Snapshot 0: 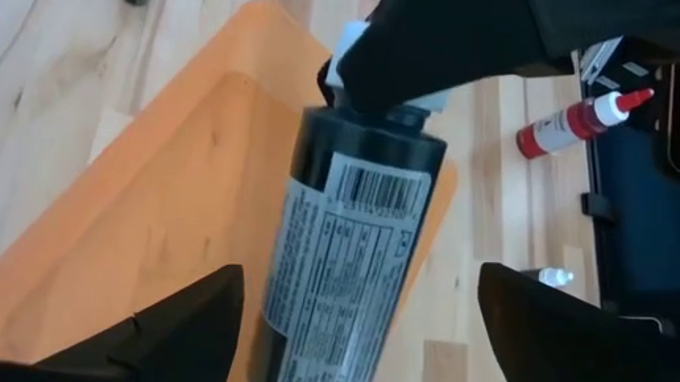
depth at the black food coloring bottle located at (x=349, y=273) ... 9.5 centimeters
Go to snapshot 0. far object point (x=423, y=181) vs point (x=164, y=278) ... point (x=164, y=278)
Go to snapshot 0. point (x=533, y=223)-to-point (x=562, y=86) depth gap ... 9.3 centimeters
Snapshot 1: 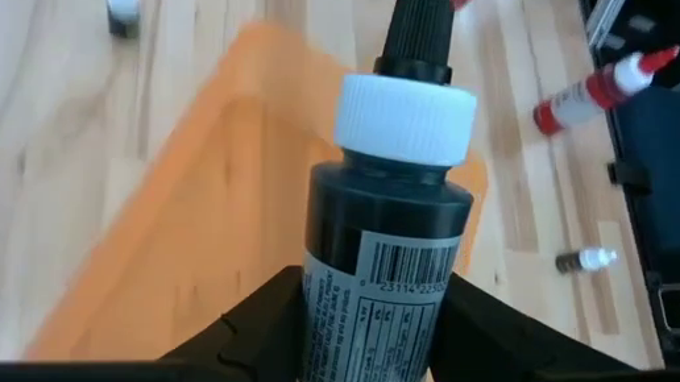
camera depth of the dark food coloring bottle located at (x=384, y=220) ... 7.9 centimeters
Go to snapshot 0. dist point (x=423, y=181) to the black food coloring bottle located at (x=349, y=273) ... 2.6 centimeters
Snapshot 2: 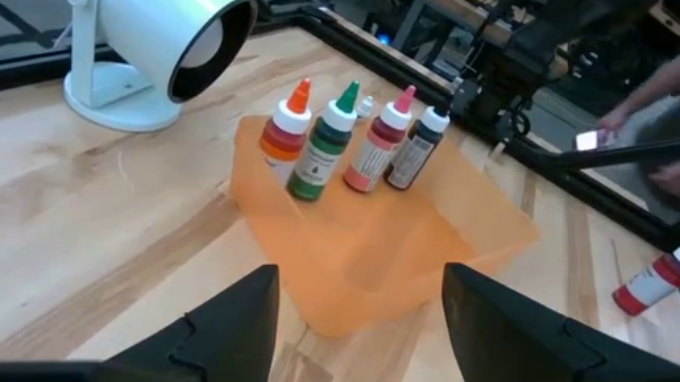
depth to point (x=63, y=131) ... 35.0 centimeters
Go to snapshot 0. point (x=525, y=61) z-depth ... 8.1 centimeters
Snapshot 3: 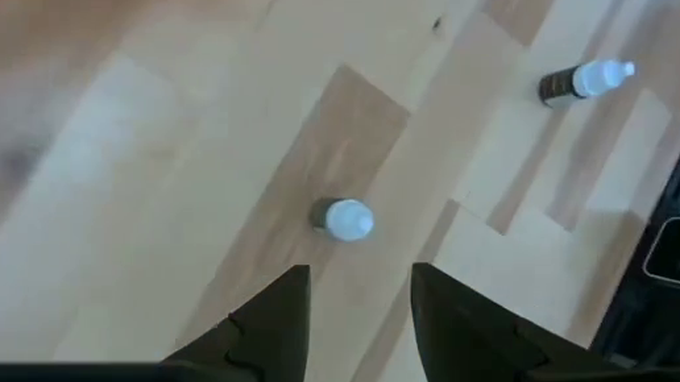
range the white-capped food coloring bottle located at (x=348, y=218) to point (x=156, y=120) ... 9.8 centimeters
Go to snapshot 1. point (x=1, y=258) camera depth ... 21.9 centimeters
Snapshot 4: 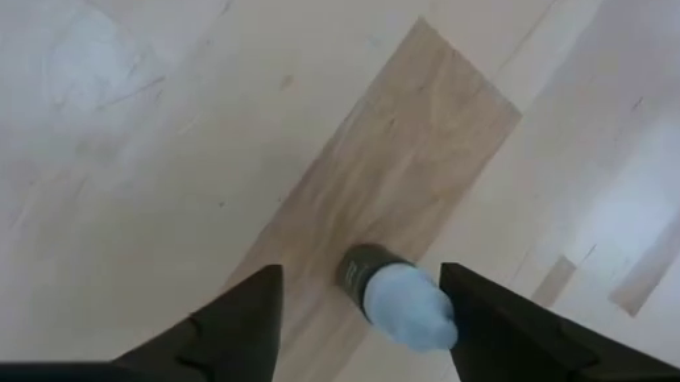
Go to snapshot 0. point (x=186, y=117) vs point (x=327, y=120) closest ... point (x=327, y=120)
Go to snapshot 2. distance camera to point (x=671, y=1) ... 30.7 centimeters
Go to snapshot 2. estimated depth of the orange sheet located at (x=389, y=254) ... 40.7 centimeters
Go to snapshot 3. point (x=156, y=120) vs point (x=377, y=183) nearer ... point (x=156, y=120)
